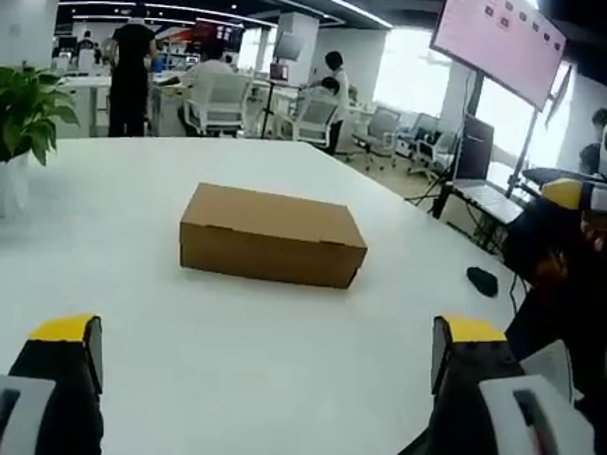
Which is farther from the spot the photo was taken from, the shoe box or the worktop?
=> shoe box
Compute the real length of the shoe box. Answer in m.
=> 0.287
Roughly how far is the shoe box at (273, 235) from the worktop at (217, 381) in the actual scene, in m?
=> 0.222
